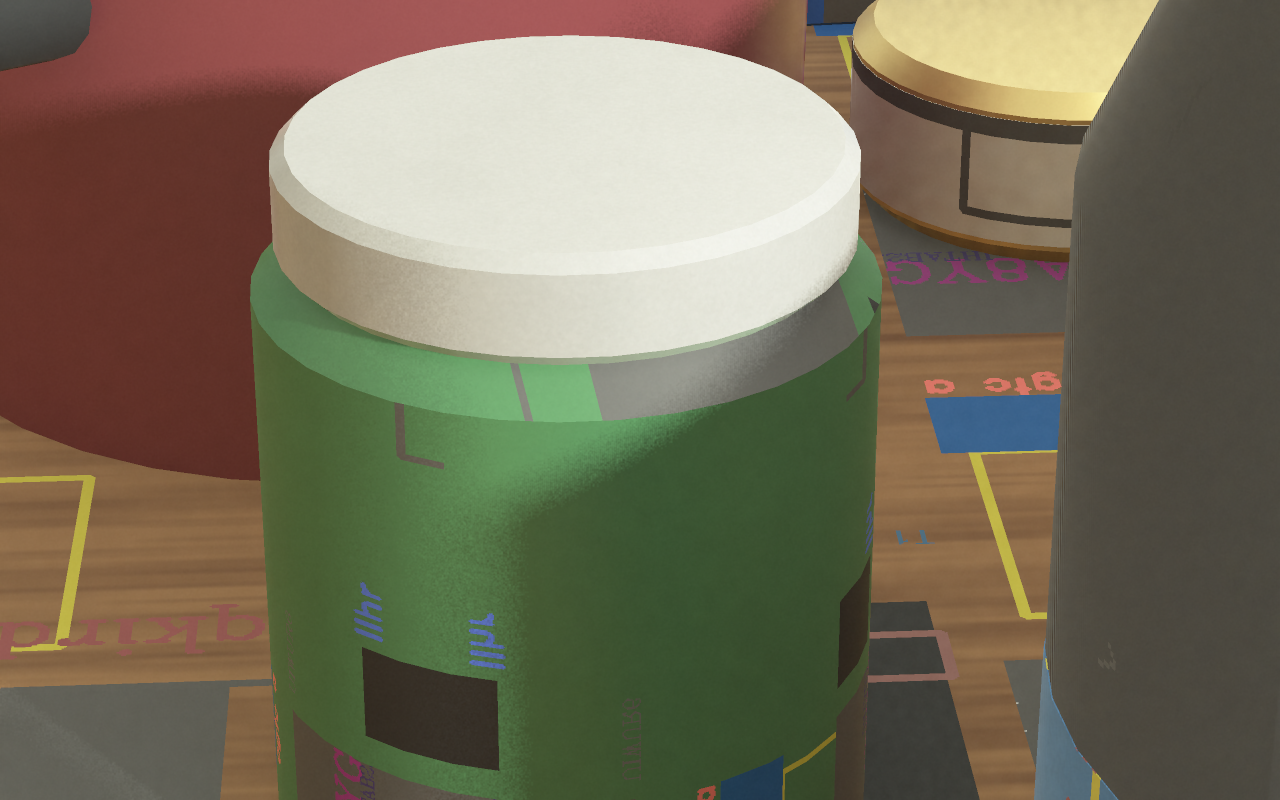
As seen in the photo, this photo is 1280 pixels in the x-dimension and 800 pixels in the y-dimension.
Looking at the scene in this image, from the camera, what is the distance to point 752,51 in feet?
1.913

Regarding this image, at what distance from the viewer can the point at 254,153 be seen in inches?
21.55

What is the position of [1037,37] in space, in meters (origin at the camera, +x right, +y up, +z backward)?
(0.077, 0.071, -0.665)

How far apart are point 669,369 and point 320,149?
56 millimetres

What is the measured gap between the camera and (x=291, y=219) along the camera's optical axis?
427 mm

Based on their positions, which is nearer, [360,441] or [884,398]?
[360,441]

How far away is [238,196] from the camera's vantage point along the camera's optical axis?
551 millimetres

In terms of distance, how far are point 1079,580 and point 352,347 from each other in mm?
210

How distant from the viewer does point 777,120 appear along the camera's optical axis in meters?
0.445

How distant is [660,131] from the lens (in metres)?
0.442

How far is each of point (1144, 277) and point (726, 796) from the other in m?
0.244

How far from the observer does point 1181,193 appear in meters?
0.206

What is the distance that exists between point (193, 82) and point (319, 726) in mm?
134

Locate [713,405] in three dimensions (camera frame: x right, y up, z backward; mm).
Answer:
(9, -1, -417)

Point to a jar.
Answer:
[567, 430]

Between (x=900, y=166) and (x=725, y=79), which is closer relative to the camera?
(x=725, y=79)

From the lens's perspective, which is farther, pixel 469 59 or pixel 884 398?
pixel 884 398

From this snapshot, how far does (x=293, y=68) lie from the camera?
21.25 inches
